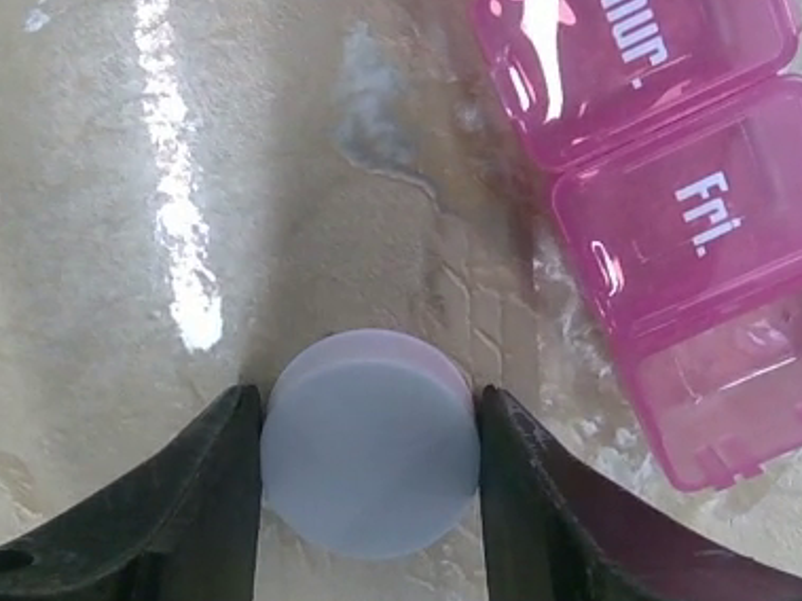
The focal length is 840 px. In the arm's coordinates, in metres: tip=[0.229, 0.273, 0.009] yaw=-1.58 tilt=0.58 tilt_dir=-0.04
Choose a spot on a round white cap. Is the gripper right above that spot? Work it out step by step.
Round white cap: at (371, 468)
Spot straight below the gripper: (372, 407)
Gap right in the image ≈ 0.000 m
Gap up in the image ≈ -0.006 m
Image right, in the arm's axes = (cos(yaw), sin(yaw)) = (cos(-1.58), sin(-1.58)) = (-0.009, -1.000)
Image up, in the arm's axes = (-sin(yaw), cos(yaw)) = (1.000, -0.009)
Move = gap right × image right + gap up × image up = 0.000 × (-0.009, -1.000) + (-0.006) × (1.000, -0.009) = (-0.006, 0.000) m
Target = tip + move = (0.229, 0.273) + (-0.006, 0.000) = (0.223, 0.273) m
Length of the move = √((-0.006)² + 0.000²) = 0.006 m
Lined up (within 0.02 m)? 0.006 < 0.02, so yes
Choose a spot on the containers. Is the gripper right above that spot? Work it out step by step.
Containers: at (661, 62)
Spot straight below the gripper: (372, 407)
Gap right in the image ≈ 0.038 m
Gap up in the image ≈ 0.059 m
Image right, in the arm's axes = (cos(yaw), sin(yaw)) = (cos(-1.58), sin(-1.58)) = (-0.009, -1.000)
Image up, in the arm's axes = (-sin(yaw), cos(yaw)) = (1.000, -0.009)
Move = gap right × image right + gap up × image up = 0.038 × (-0.009, -1.000) + 0.059 × (1.000, -0.009) = (0.059, -0.039) m
Target = tip + move = (0.229, 0.273) + (0.059, -0.039) = (0.288, 0.234) m
Length of the move = √(0.059² + (-0.039)²) = 0.071 m
Lined up (within 0.02 m)? 0.071 ≥ 0.02, so no
